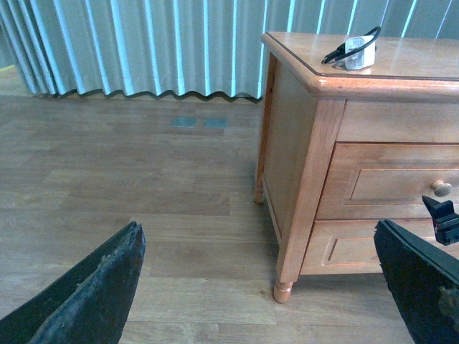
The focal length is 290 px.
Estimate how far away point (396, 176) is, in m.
0.457
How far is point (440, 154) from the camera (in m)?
0.437
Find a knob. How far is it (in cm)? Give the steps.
Position in the image: (442, 189)
Edge pixels: (432, 188), (451, 188)
Size in the image = 451 - 432 = 19 px
Physical size ≈ 2.9 cm
Depth = focal length × physical size / size in the image = 290 × 2.9 / 19 = 44.3 cm
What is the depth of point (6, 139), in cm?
140.8
